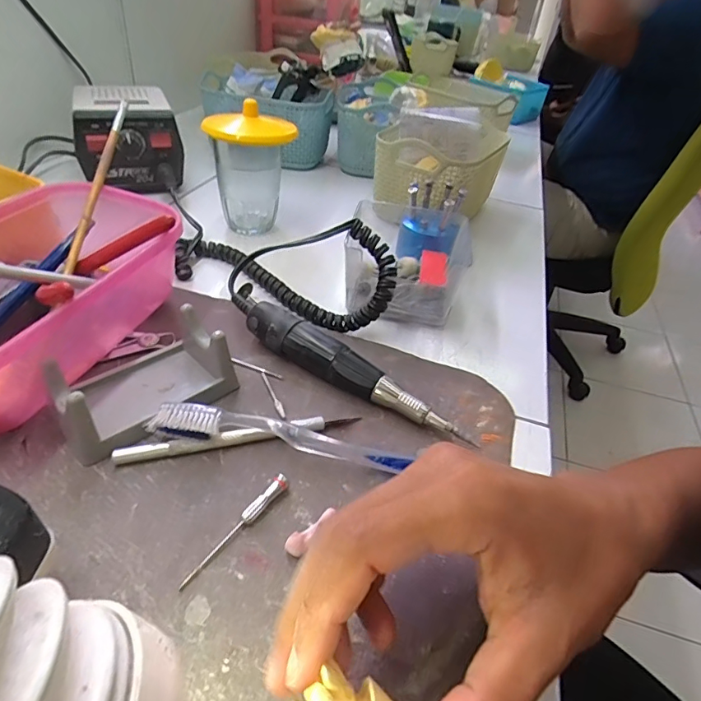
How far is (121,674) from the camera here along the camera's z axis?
9.3 cm

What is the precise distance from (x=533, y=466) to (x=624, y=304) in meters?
1.17

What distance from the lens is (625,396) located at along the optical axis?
1519mm

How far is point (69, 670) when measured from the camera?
0.292 ft

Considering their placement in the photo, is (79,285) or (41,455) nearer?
(41,455)

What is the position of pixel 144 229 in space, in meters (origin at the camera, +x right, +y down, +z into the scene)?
(-0.137, -0.080, 0.321)

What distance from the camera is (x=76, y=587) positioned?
20.8 cm

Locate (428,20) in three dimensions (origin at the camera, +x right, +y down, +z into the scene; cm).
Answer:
(25.7, -109.4, 159.8)

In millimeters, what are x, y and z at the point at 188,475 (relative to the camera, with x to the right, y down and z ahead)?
(-87, 67, 259)

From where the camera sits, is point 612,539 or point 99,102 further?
point 99,102

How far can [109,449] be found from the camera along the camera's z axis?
25.8 cm

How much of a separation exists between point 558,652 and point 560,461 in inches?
49.21

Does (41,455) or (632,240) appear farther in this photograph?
(632,240)

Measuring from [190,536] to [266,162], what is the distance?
34.2 centimetres

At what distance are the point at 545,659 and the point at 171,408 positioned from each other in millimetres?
209

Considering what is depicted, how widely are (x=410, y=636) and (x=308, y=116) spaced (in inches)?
22.61

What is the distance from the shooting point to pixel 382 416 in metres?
0.31

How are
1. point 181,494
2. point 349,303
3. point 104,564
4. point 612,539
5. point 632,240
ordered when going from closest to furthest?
point 612,539 < point 104,564 < point 181,494 < point 349,303 < point 632,240

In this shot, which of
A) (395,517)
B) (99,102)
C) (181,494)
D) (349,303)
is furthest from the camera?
(99,102)

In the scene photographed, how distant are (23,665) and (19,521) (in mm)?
120

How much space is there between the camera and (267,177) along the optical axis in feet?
1.51

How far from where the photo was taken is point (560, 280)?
1300 millimetres

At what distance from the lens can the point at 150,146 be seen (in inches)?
19.93
